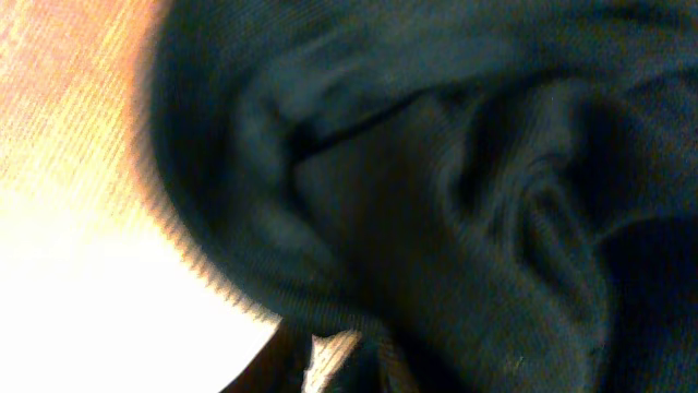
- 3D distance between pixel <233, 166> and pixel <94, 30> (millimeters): 58
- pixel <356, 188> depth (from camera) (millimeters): 117
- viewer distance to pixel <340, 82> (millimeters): 120
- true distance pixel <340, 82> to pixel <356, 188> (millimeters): 36
